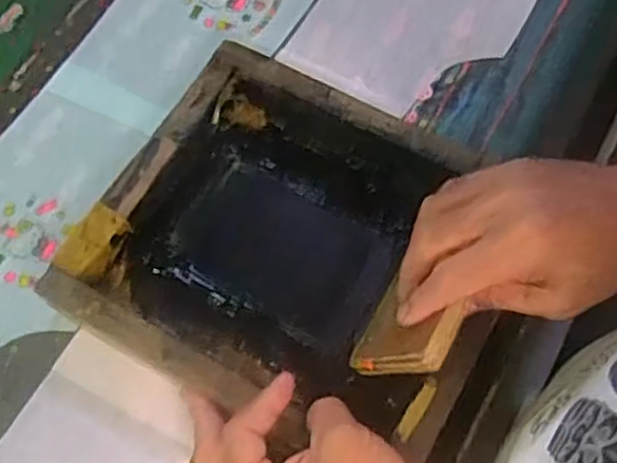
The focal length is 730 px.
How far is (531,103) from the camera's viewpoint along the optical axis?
64.2 centimetres

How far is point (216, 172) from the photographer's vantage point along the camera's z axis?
0.59 meters

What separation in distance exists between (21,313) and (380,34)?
0.38m

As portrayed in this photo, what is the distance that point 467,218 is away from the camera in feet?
1.36

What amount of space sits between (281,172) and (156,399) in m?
0.20

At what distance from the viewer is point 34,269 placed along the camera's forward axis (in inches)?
21.83

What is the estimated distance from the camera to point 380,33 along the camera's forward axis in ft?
2.15

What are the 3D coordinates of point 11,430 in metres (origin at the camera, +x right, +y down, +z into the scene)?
(-0.207, 0.139, 0.496)

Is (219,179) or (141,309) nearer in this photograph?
(141,309)

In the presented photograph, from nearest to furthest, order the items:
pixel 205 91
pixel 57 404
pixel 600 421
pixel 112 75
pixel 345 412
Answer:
pixel 600 421 < pixel 345 412 < pixel 57 404 < pixel 205 91 < pixel 112 75

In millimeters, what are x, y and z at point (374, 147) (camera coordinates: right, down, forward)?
(53, -66, 587)

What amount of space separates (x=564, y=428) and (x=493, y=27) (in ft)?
1.28

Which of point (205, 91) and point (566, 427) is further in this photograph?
point (205, 91)

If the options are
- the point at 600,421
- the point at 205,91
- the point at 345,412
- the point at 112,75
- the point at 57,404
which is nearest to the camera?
the point at 600,421

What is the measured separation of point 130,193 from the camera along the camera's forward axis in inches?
21.11

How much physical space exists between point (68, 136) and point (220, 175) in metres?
0.13

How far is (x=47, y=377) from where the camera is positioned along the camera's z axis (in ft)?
1.67

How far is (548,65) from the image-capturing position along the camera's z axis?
64.6 centimetres

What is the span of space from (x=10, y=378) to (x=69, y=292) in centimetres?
8.3

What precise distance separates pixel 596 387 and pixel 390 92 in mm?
324

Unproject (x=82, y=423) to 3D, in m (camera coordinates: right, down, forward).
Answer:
(-0.157, 0.134, 0.497)

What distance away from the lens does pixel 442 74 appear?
2.086ft
